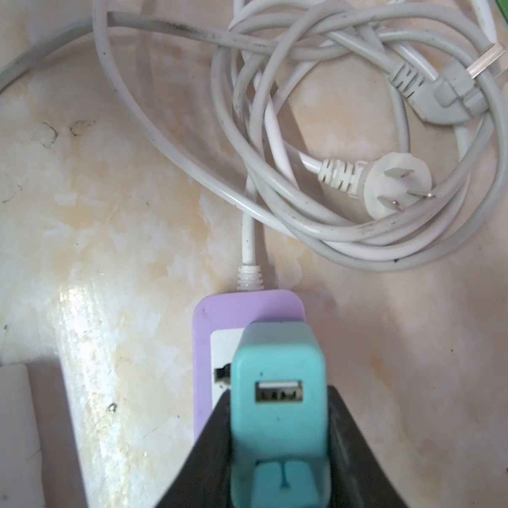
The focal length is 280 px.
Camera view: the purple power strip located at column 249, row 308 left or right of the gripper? In the photo, the purple power strip located at column 249, row 308 is found to the left of the gripper.
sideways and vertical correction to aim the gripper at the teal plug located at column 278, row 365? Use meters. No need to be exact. In the wrist camera view, aligning the jaws with the teal plug located at column 278, row 365 takes a move of 0.00 meters right and 0.03 meters up.
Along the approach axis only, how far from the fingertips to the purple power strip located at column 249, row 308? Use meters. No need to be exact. Projected onto the approach axis, the distance from the fingertips to the purple power strip located at column 249, row 308 comes to 0.04 meters.
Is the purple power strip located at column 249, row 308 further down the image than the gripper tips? No.
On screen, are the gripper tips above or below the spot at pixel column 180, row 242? In the photo, the gripper tips are below the spot at pixel column 180, row 242.
